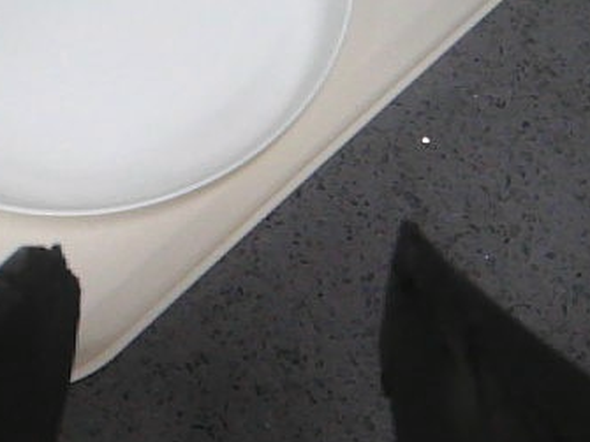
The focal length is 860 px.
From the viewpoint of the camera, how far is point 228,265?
0.278 meters

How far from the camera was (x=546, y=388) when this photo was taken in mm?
86

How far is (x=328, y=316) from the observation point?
0.903ft

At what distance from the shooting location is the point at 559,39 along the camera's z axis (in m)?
0.312

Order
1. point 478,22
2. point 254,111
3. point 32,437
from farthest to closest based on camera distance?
1. point 478,22
2. point 254,111
3. point 32,437

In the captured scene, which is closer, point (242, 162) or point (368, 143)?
point (242, 162)

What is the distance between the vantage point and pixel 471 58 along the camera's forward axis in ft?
1.008

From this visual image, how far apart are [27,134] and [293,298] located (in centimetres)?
10.4

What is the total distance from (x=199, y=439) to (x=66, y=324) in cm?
15.1

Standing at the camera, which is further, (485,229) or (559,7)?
(559,7)

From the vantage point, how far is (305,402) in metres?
0.266

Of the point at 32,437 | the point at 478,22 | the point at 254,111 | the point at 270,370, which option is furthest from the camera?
the point at 478,22

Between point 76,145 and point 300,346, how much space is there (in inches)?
3.85

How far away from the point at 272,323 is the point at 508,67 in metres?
0.123

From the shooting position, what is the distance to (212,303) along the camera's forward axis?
10.78 inches

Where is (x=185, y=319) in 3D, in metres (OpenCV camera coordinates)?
(-0.034, 0.030, 0.272)

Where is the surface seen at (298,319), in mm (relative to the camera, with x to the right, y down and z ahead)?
(1, 30, 274)

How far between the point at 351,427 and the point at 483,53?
136mm

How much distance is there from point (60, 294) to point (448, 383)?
0.167 feet

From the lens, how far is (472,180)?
29.3 centimetres

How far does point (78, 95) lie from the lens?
29.0 cm

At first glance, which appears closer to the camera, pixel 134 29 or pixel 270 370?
pixel 270 370

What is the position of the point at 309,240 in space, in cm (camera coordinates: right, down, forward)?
(0.4, 0.6, 28.2)
